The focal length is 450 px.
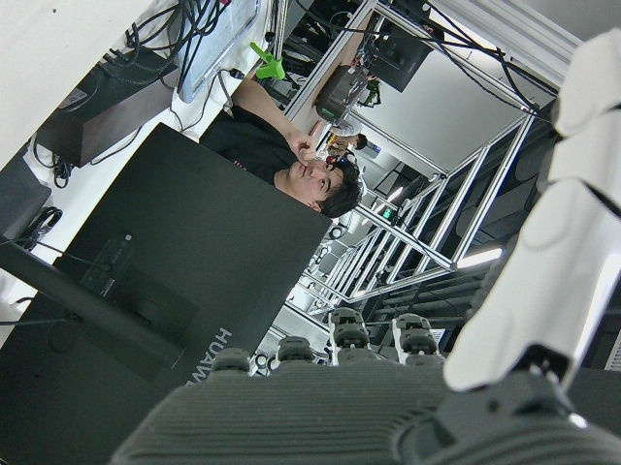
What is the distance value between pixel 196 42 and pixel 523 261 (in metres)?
0.824

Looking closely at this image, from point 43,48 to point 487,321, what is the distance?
1.600 ft

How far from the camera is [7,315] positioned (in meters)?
0.746

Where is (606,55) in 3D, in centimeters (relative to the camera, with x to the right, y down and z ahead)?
(8.6, -5.3, 13.0)

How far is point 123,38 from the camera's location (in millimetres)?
656

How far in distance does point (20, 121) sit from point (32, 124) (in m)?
0.019

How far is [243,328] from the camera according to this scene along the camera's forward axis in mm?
629

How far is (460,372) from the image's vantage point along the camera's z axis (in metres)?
0.099

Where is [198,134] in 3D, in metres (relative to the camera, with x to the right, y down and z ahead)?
(-0.300, -0.270, 1.192)

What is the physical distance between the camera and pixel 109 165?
85.4cm

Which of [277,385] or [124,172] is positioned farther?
[124,172]

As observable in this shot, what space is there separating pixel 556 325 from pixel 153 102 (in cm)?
73.3

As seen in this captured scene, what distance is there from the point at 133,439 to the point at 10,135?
1.524 feet

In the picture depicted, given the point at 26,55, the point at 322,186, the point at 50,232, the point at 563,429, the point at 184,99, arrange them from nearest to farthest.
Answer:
the point at 563,429 < the point at 26,55 < the point at 50,232 < the point at 184,99 < the point at 322,186

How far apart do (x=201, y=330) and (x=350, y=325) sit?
17.84 inches

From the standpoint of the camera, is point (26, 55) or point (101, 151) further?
point (101, 151)

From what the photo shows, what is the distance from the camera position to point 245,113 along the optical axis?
1.512 metres

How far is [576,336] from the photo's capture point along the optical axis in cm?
8.8

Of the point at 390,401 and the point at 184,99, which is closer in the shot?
the point at 390,401

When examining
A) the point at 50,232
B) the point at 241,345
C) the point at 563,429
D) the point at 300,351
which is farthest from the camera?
the point at 50,232

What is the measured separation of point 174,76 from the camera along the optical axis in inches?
28.75

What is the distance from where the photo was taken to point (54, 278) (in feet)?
1.787

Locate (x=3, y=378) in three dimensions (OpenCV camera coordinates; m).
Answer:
(-0.431, 0.199, 0.625)
